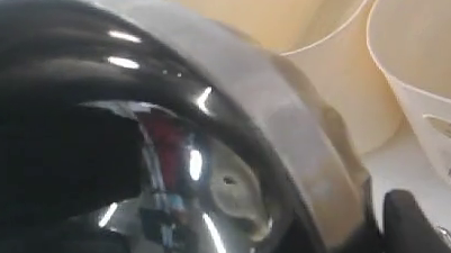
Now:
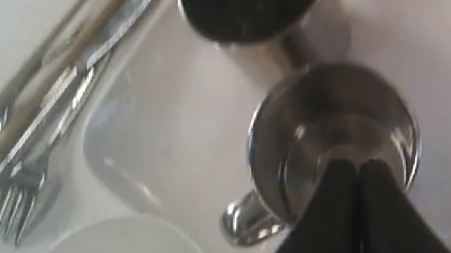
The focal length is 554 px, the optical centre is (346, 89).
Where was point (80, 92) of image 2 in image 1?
out of view
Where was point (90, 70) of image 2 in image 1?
out of view
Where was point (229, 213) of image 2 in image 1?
out of view
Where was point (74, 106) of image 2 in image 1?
out of view
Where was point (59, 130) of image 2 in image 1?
out of view
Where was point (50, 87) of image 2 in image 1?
out of view
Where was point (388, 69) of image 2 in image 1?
out of view
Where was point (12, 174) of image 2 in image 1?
out of view
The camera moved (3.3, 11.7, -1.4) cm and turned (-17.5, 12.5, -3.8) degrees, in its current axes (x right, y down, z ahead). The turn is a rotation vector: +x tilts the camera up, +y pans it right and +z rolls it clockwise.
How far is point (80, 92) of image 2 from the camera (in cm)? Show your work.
Match in image 1: out of view, so can't triangulate
Depth by eye ~ 36.5 cm
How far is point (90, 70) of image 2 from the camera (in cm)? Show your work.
Match in image 1: out of view, so can't triangulate
Depth by eye ~ 37.0 cm
